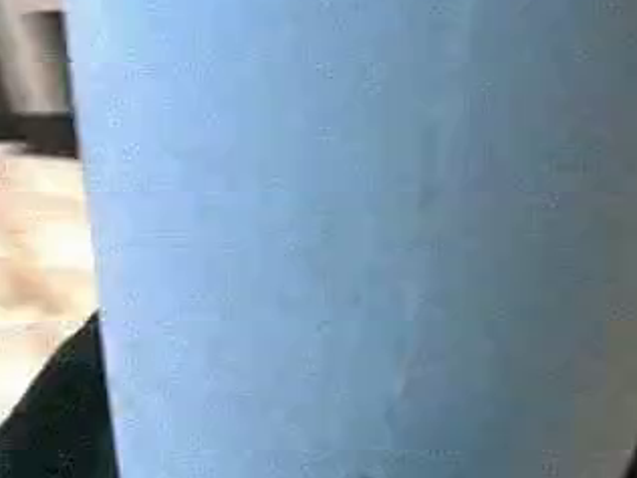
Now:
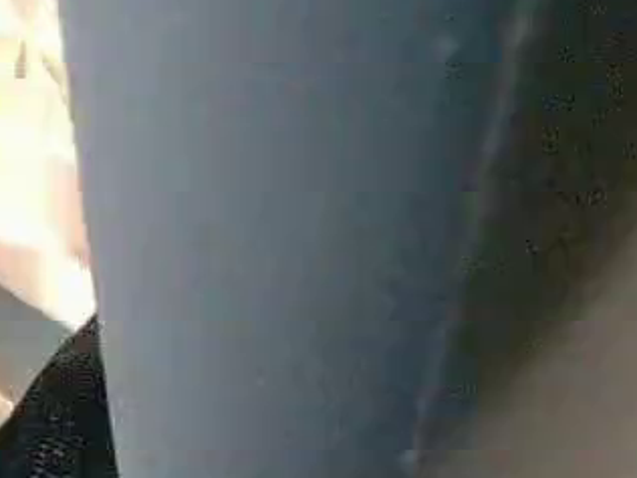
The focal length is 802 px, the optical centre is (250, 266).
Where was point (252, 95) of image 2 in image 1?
out of view
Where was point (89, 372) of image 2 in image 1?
on the gripper
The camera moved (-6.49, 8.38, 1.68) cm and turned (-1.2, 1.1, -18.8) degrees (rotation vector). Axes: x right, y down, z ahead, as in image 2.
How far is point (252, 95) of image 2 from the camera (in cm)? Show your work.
In image 1: out of view, so can't triangulate
Depth ≈ 4.5 cm
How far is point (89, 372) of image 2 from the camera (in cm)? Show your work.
In image 1: it moves with the camera, so can't triangulate
Depth ≈ 8.3 cm
